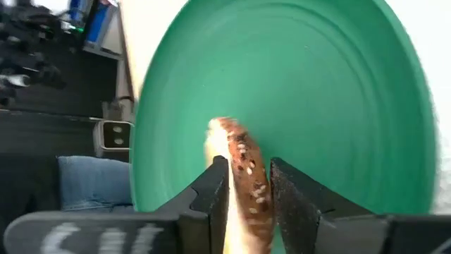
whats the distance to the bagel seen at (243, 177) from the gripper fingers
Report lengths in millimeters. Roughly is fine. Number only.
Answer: 13
